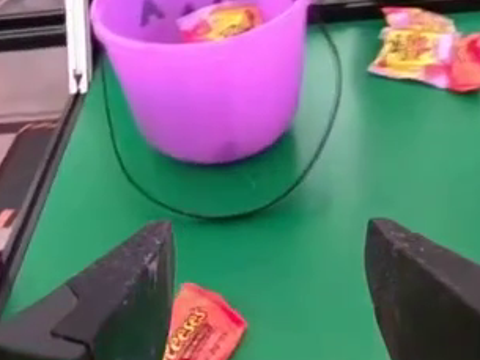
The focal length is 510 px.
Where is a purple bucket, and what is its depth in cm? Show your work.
Pixel: (213, 90)
Edges: (109, 54), (302, 54)
Size in pixels = 302 − 109 = 193 px
Actual size ≈ 14.6 cm
Depth = focal length × actual size ÷ size in pixels = 510 × 14.6 ÷ 193 = 38.6 cm
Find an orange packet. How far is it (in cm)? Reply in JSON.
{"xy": [206, 323], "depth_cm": 32.4}
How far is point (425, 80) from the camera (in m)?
0.500
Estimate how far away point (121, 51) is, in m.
0.360
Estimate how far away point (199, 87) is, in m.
0.363
